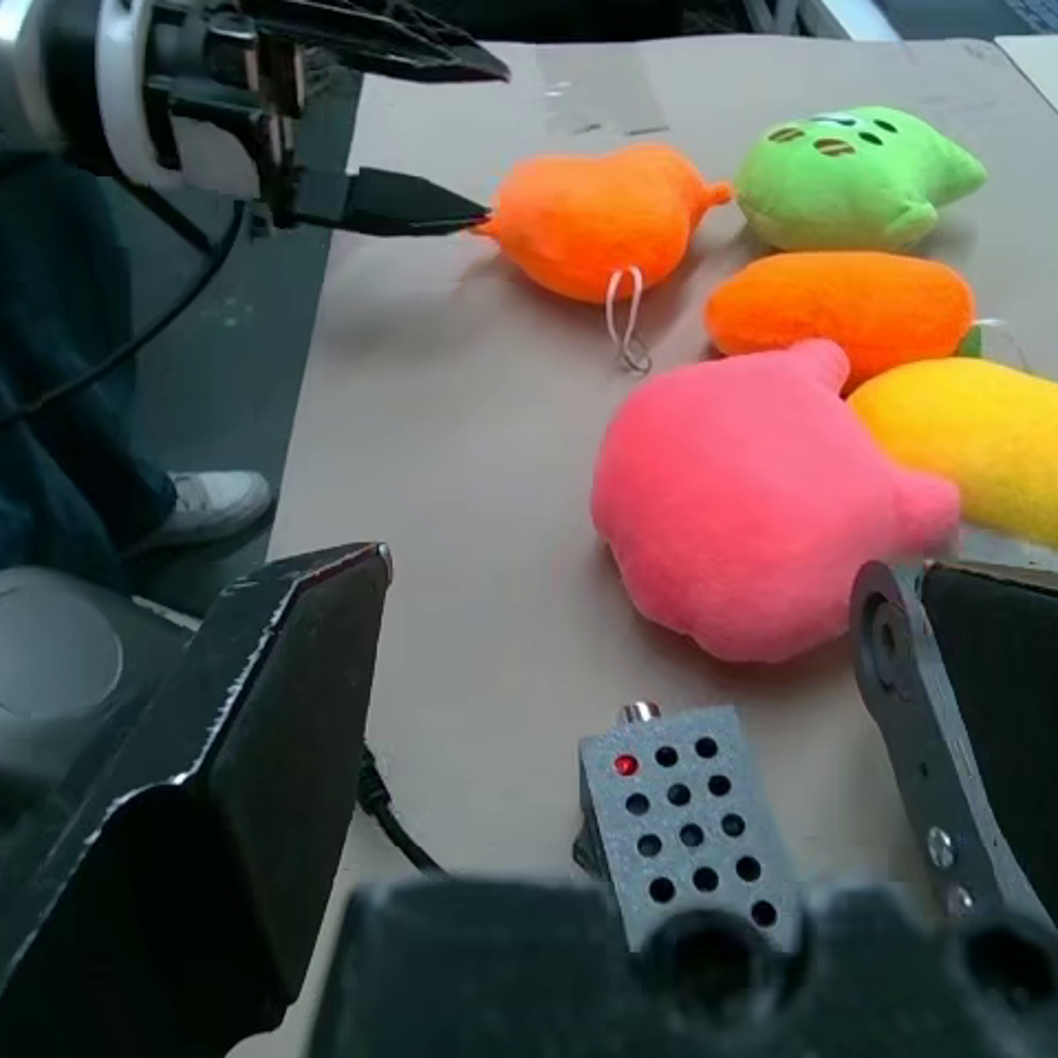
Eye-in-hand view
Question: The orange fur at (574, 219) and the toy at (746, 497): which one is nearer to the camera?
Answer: toy

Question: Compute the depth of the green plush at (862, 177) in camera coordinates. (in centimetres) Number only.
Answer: 35.2

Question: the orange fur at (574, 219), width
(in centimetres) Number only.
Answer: 7.4

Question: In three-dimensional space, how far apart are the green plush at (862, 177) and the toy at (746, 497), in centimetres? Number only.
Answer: 19.1

